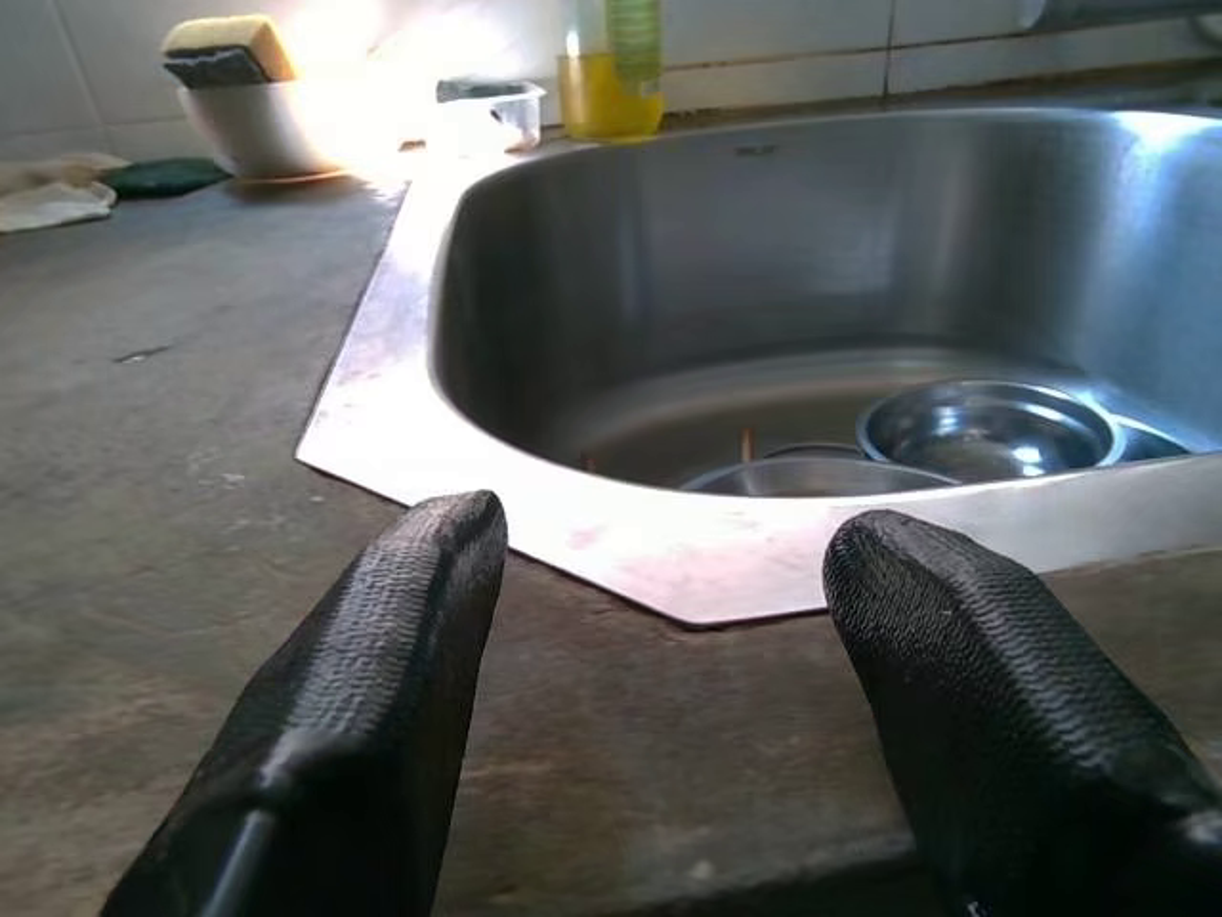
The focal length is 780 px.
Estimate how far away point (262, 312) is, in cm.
27.6
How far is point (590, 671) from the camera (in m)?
0.112
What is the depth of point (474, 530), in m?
0.095
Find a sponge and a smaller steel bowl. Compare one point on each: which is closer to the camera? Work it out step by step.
Sponge: pixel (231, 48), depth ≈ 42.1 cm
Smaller steel bowl: pixel (969, 430), depth ≈ 51.2 cm
Comparison: 42.1 < 51.2
Answer: sponge
